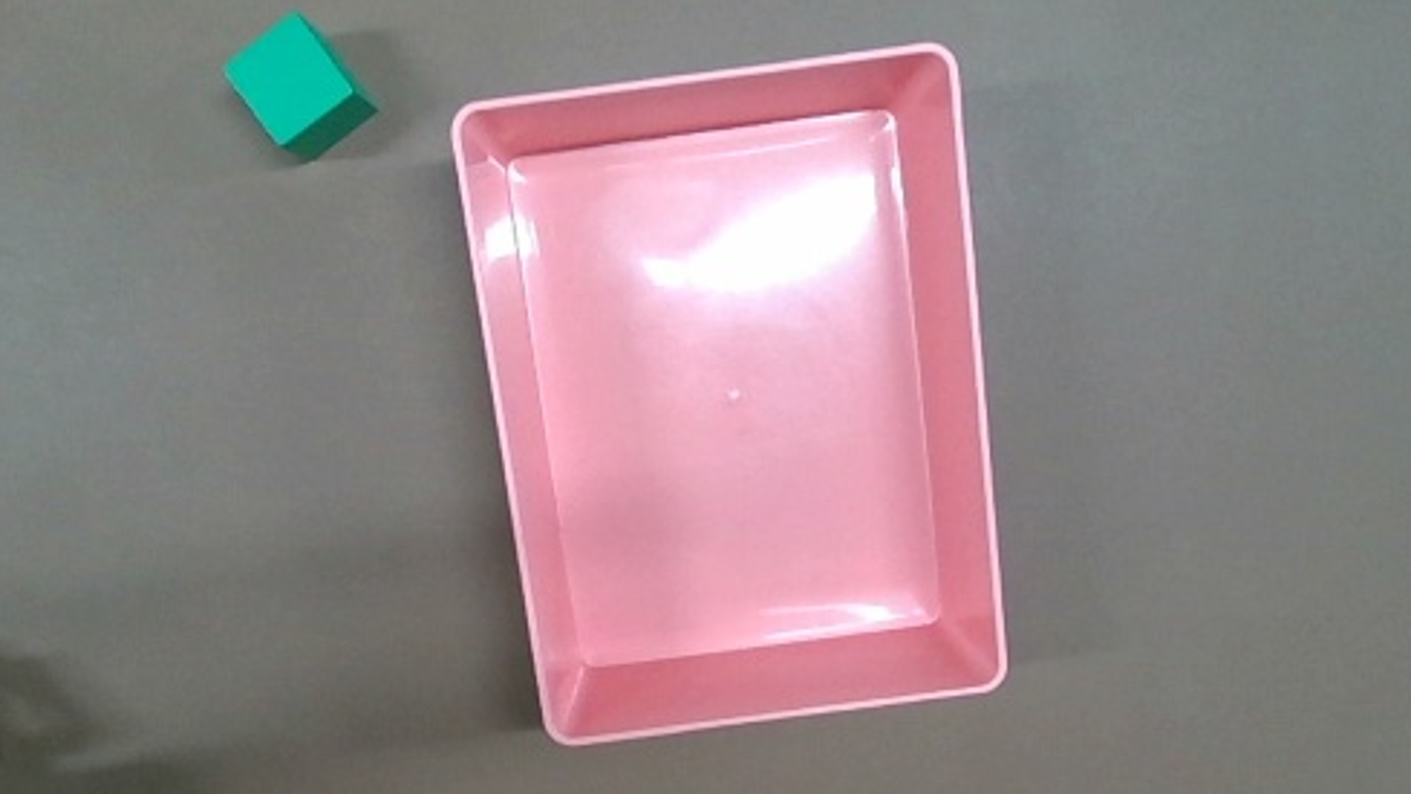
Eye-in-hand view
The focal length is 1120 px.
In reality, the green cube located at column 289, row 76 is 5.2 centimeters wide.
